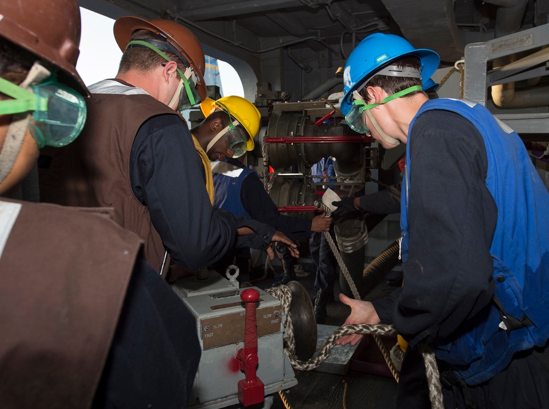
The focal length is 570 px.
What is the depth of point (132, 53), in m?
1.690
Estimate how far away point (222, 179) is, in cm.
264.8
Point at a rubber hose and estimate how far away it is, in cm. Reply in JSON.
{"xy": [380, 267], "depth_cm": 330.9}
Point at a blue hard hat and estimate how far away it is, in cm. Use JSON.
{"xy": [379, 59], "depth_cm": 158.7}
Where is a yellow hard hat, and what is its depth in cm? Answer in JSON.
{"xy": [237, 113], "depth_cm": 272.1}
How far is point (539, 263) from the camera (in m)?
1.378
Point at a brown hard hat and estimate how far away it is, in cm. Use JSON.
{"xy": [172, 38], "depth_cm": 169.3}
